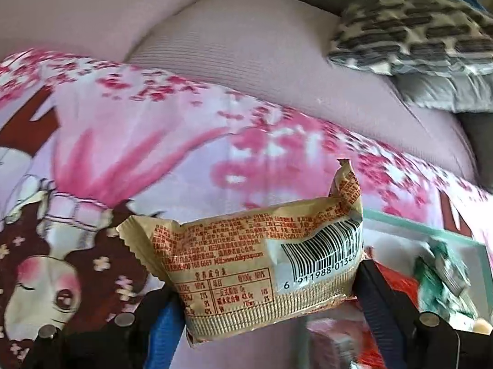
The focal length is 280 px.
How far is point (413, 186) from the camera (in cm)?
38.1
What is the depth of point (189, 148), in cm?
29.4
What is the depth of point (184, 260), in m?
0.088
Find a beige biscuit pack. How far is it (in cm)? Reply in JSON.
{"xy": [246, 270], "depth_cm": 8.9}
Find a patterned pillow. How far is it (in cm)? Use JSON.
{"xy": [393, 30], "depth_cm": 43.5}
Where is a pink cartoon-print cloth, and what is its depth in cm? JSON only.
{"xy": [62, 146], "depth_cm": 23.4}
